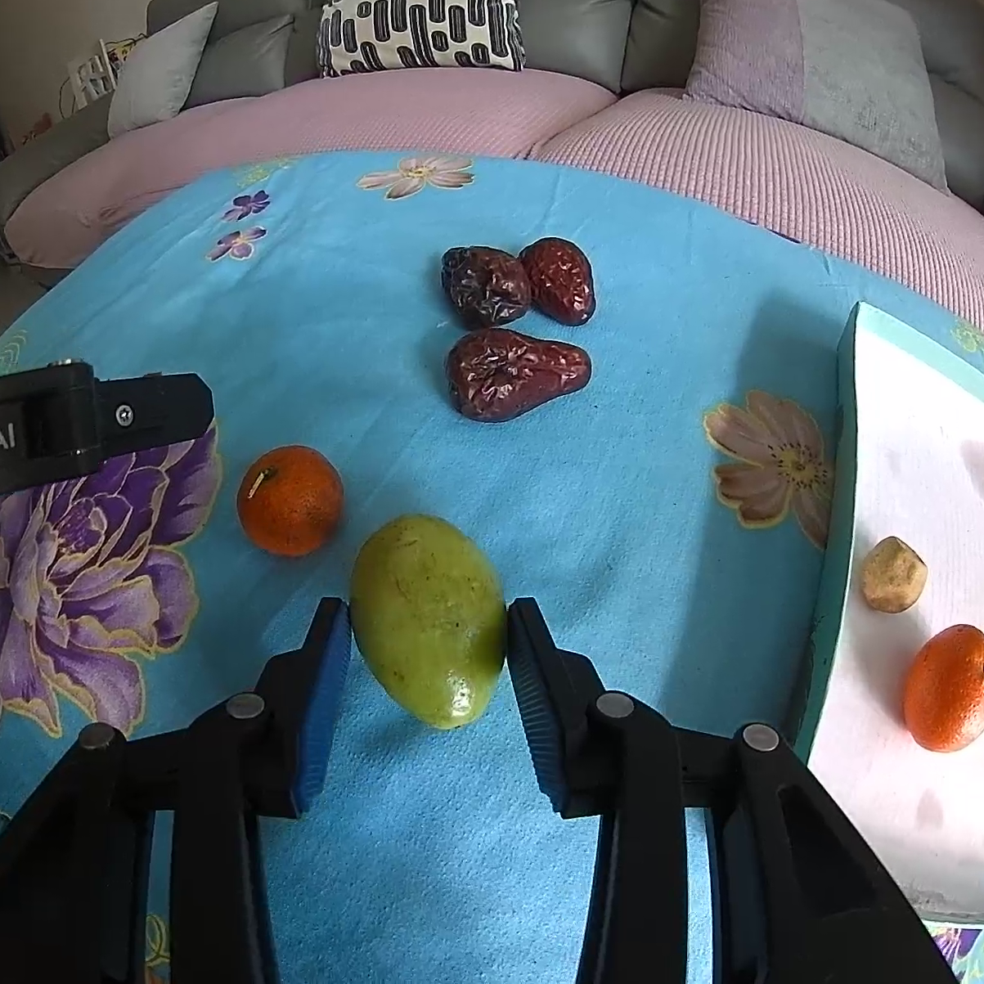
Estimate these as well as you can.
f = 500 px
Side to side, the width of the green fruit seen at x=427, y=594 is about 1.4in.
Physically, the green fruit seen at x=427, y=594 is about 1.9in in length.
From the lens, the green fruit seen at x=427, y=594 is about 4.2in away.
